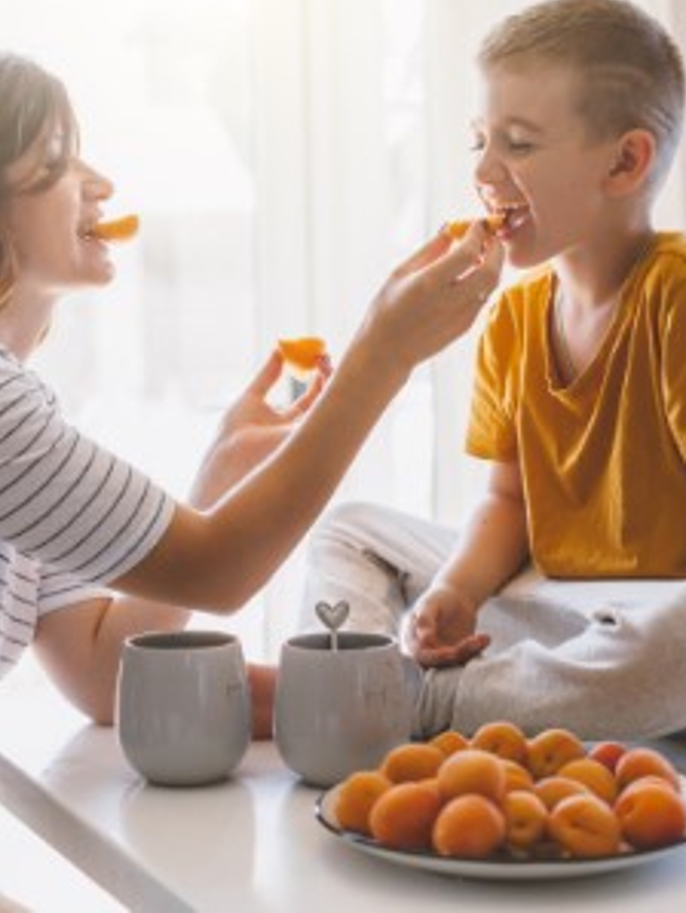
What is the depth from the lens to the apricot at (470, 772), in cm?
95.2
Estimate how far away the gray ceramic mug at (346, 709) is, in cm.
112.5
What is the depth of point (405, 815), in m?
0.953
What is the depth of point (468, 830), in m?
0.929
